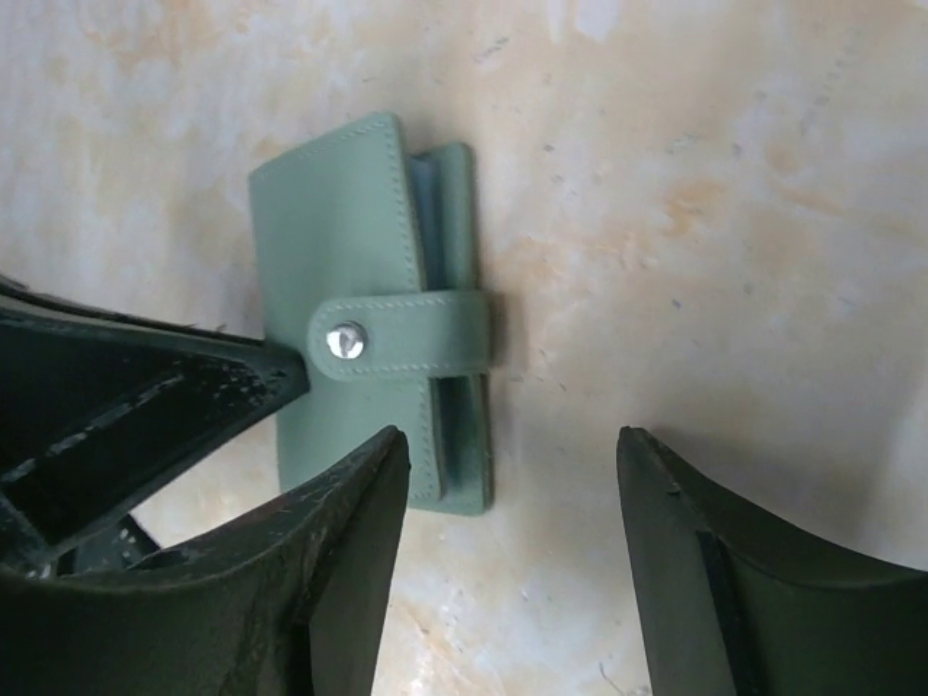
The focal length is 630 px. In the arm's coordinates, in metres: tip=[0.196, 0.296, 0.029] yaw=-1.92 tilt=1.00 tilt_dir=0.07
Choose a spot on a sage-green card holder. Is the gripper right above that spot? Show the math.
Sage-green card holder: at (376, 305)
Where the gripper would land: (555, 430)
Gap right in the image ≈ -0.042 m
Gap up in the image ≈ 0.034 m
Image right, in the arm's axes = (cos(yaw), sin(yaw)) = (cos(-1.92), sin(-1.92)) = (-0.342, -0.940)
Image up, in the arm's axes = (-sin(yaw), cos(yaw)) = (0.940, -0.342)
Move = gap right × image right + gap up × image up = -0.042 × (-0.342, -0.940) + 0.034 × (0.940, -0.342) = (0.046, 0.028) m
Target = tip + move = (0.196, 0.296) + (0.046, 0.028) = (0.242, 0.324) m
Length of the move = √(0.046² + 0.028²) = 0.054 m
Lined up (within 0.02 m)? 0.054 ≥ 0.02, so no
